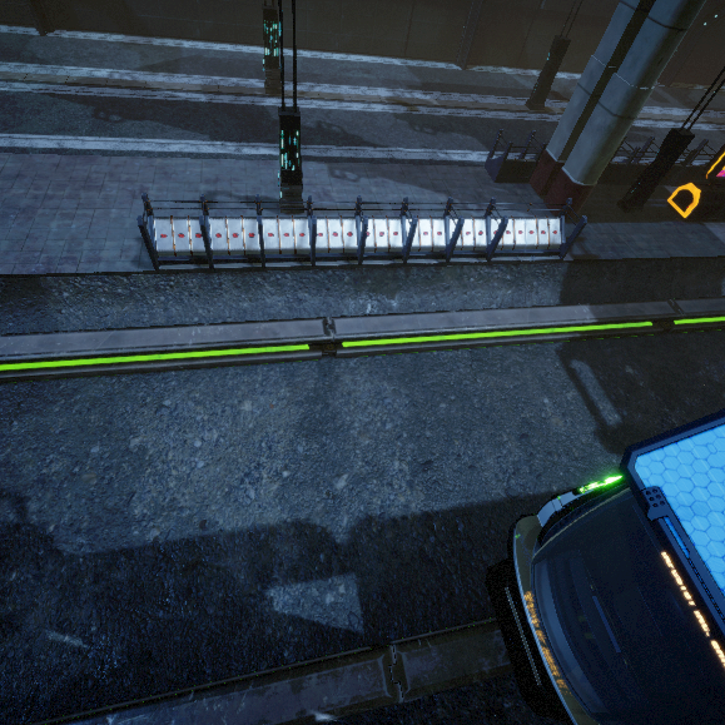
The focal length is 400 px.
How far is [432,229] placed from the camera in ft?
35.1

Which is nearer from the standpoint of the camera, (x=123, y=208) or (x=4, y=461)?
(x=4, y=461)

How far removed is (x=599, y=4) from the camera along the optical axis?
1950cm

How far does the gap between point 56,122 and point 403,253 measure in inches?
457

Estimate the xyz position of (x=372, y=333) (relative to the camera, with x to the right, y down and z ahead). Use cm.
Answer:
(24, -66, 949)

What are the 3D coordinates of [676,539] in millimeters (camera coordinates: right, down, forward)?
(2521, 1420, 3162)

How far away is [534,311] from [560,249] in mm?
2315

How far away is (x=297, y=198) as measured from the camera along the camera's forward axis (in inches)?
432

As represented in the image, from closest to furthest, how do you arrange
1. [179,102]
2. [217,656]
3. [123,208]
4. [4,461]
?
[217,656] < [4,461] < [123,208] < [179,102]

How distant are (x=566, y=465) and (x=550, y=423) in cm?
104

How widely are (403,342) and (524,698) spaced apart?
23.4ft

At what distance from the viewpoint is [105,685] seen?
569 centimetres

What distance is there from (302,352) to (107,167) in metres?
8.05

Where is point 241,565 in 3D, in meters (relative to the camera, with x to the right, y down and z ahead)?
(-2.11, 3.55, 6.86)

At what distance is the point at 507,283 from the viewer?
11.5 metres

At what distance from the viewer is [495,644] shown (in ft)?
19.7

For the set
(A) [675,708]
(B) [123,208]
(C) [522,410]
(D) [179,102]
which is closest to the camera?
(A) [675,708]

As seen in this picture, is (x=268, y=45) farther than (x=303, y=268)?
Yes

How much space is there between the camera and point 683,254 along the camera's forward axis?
41.3 ft

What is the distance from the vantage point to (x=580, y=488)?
4942mm

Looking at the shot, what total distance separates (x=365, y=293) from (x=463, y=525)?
609 cm

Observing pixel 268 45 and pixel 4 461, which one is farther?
pixel 268 45

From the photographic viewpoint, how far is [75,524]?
22.7ft
